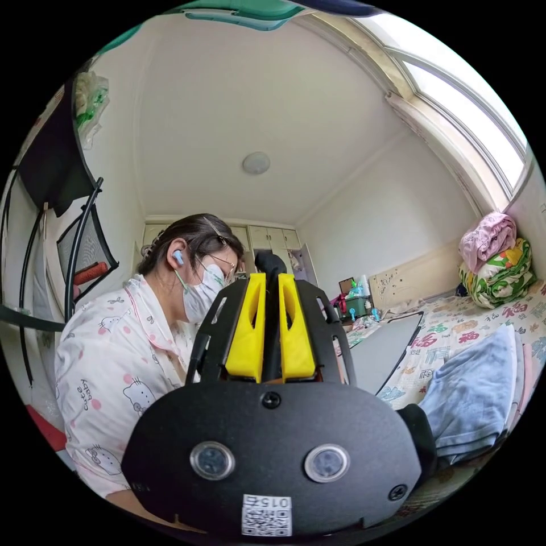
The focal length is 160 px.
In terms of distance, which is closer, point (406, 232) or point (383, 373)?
point (383, 373)

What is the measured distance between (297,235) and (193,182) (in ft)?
17.330

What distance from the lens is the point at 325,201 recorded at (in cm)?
619.0

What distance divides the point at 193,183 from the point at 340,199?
538.0 centimetres

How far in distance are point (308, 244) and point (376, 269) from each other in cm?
332.1

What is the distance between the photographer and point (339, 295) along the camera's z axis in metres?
5.450

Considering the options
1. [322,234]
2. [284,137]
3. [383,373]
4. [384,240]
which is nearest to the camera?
[383,373]

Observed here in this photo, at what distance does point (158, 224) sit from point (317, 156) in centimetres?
591.9

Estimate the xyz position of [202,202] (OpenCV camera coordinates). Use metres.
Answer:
(-2.405, -2.619, 4.999)

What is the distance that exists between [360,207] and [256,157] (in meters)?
3.877

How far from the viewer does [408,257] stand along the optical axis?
365.5 cm

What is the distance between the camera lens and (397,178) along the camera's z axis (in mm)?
3581

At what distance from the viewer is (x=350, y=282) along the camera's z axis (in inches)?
209.16

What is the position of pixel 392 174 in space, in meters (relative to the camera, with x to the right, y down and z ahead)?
(3.976, -3.323, 3.696)

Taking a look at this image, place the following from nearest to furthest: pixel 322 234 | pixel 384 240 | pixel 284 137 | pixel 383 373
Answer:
pixel 383 373 < pixel 284 137 < pixel 384 240 < pixel 322 234

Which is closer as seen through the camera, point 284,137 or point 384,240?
point 284,137

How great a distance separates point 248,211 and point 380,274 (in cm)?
539.6

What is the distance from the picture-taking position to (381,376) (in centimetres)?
110.7

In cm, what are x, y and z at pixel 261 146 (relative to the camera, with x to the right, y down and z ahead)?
(-24.7, -348.7, 347.1)

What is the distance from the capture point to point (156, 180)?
11.497 feet

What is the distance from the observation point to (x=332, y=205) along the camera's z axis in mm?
5942

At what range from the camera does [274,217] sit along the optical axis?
22.613 ft
